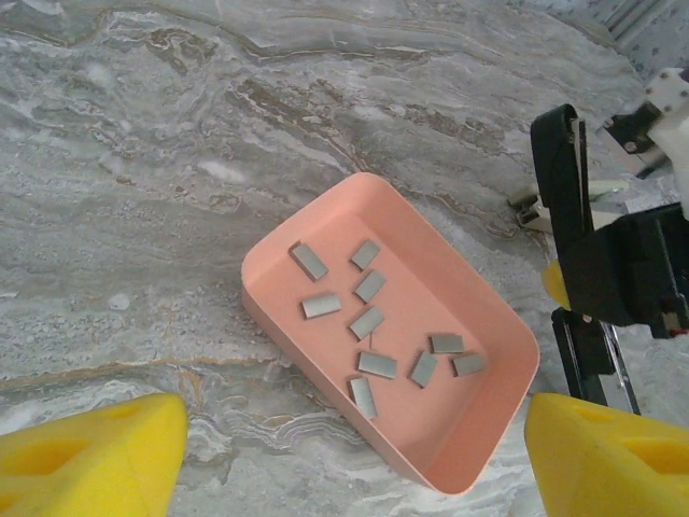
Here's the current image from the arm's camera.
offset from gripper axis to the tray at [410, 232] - right: 4.0 centimetres, down: 4.3 centimetres
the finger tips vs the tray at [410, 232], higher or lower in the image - lower
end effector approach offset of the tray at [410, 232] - 21.8 centimetres
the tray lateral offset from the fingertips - right: 4.0 centimetres
